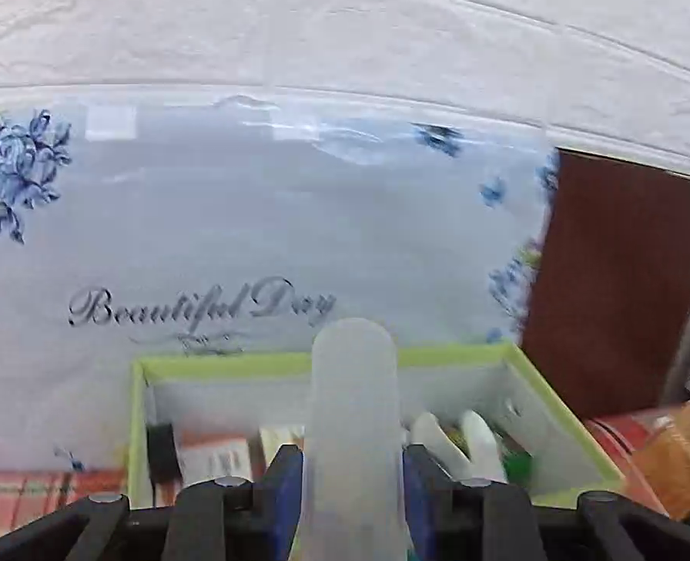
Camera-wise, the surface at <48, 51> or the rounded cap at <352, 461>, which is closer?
the rounded cap at <352, 461>
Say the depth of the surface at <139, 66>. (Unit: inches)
12.0 inches
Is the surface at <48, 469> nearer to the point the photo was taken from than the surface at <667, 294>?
yes
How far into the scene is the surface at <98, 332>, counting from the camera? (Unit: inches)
13.4 inches
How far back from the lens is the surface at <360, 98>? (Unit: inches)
13.8 inches
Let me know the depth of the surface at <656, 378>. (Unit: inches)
20.0 inches
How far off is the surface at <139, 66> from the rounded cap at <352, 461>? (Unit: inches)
10.5 inches
